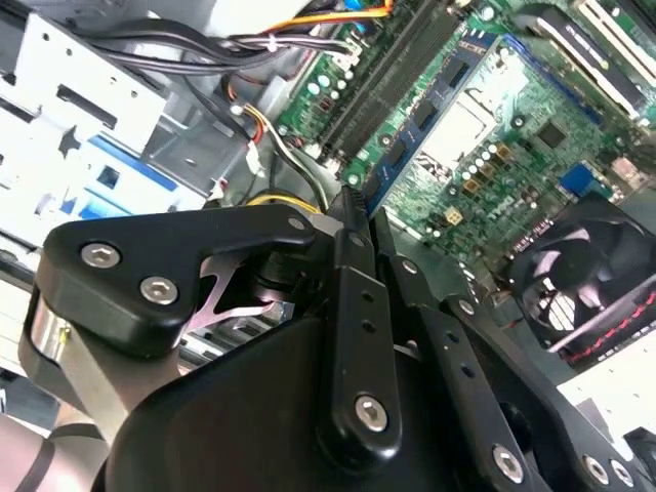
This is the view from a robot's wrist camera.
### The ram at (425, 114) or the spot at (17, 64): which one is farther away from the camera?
The spot at (17, 64), I'd say.

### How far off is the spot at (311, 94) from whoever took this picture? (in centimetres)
It's roughly 32 centimetres from the lens.

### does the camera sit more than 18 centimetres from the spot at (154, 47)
Yes.

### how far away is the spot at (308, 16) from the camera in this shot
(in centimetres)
24 centimetres or so.

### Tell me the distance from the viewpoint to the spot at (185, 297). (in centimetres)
I'd say 8 centimetres.

